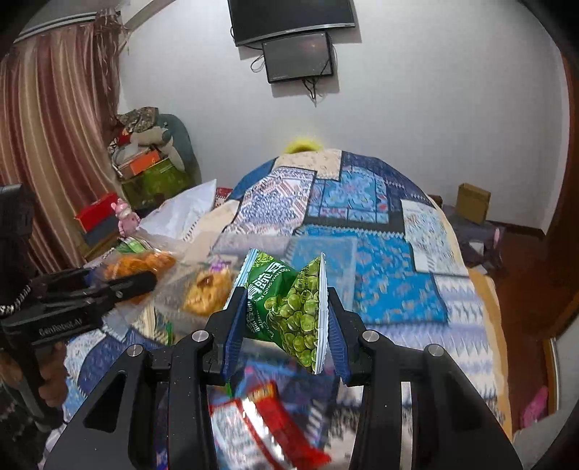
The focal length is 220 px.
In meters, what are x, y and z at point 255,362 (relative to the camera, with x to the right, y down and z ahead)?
(-0.033, 0.149, 0.242)

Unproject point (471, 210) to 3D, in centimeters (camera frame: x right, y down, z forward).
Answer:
(103.6, -16.2, 89.5)

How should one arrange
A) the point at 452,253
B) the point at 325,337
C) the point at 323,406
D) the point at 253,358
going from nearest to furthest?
the point at 325,337 → the point at 323,406 → the point at 253,358 → the point at 452,253

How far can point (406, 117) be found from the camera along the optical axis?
1.007 meters

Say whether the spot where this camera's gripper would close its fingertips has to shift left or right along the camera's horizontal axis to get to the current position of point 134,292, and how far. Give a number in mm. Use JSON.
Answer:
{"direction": "left", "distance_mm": 113}

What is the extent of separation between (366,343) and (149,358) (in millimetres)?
79

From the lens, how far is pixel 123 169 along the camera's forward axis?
4.094ft

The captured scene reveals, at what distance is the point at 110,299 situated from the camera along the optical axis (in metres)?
0.115

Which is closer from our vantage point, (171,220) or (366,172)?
(366,172)

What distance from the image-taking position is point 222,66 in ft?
3.700

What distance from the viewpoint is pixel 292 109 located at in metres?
1.215

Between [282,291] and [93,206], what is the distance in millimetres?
1241

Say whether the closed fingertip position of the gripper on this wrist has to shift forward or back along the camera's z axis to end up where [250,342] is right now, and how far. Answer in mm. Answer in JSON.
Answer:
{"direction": "forward", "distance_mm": 111}

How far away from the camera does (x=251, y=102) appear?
1.255 m

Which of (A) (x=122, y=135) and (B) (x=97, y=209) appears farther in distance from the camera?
(A) (x=122, y=135)

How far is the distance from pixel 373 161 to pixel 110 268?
0.687 meters

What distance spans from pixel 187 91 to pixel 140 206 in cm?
95.9

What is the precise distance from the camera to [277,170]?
0.592 m

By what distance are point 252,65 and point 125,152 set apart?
1.073 metres

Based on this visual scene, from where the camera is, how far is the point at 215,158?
62.96 inches

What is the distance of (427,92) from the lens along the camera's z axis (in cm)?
85.8

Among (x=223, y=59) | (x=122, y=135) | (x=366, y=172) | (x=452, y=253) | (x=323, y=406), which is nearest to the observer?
(x=323, y=406)

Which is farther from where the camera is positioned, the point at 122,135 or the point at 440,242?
the point at 122,135

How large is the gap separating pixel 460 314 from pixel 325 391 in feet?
0.701

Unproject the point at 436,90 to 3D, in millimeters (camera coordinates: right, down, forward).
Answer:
(869, -847, 826)

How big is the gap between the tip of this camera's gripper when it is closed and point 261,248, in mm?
289

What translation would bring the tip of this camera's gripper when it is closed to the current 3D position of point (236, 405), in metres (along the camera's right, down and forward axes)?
(-0.047, 0.127, 0.045)
